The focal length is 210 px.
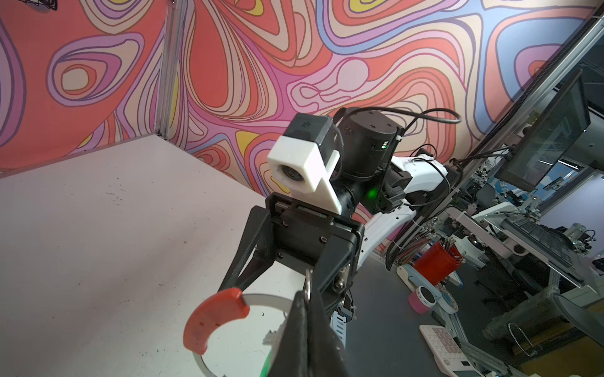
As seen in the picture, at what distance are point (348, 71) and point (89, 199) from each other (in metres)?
0.745

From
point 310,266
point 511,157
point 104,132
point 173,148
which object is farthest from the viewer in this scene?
point 173,148

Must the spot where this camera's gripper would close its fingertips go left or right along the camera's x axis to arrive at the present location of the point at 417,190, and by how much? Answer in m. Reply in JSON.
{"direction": "right", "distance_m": 0.217}

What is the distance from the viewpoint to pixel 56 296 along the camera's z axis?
35.5 centimetres

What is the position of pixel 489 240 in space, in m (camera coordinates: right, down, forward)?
(0.555, 0.155, 0.631)

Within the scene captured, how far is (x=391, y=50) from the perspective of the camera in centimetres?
58.7

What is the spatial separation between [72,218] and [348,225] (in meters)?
0.605

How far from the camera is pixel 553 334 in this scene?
1582 millimetres

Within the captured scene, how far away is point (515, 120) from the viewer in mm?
571

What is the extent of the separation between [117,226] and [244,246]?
19.26 inches

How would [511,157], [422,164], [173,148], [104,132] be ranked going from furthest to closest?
[173,148], [104,132], [511,157], [422,164]

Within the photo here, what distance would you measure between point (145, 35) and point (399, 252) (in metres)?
1.100

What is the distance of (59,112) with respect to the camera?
0.533 meters

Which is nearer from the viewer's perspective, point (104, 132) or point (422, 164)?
point (422, 164)

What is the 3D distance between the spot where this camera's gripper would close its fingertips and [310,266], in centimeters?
11.7

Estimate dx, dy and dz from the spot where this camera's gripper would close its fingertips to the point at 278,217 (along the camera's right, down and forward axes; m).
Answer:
(-0.025, -0.021, 0.120)

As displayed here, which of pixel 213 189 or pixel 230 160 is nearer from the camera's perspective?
pixel 213 189

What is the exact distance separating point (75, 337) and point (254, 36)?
756mm

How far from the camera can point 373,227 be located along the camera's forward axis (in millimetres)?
494

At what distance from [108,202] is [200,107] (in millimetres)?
423

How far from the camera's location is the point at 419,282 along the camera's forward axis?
2.447 feet

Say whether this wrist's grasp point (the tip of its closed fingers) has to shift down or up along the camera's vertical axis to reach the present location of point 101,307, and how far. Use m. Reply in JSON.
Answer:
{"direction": "down", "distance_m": 0.150}

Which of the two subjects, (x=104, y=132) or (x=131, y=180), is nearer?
(x=131, y=180)

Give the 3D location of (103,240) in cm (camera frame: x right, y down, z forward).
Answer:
(-42.8, 11.1, 44.8)

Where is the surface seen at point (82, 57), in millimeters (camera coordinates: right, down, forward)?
(-553, -299, 526)

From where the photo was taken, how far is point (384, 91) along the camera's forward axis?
2.072ft

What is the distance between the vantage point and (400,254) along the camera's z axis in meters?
0.829
